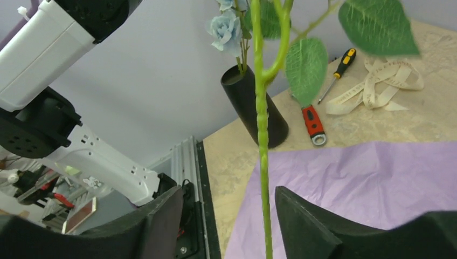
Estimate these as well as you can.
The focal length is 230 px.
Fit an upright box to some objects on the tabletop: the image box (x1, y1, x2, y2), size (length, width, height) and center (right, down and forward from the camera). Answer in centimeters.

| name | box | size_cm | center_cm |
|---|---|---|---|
| white measuring tape | [326, 58, 424, 115] | [19.6, 13.4, 2.9] | [33.9, -9.5, 53.7] |
| red box cutter | [302, 105, 327, 146] | [11.8, 3.5, 1.5] | [20.9, -0.9, 56.7] |

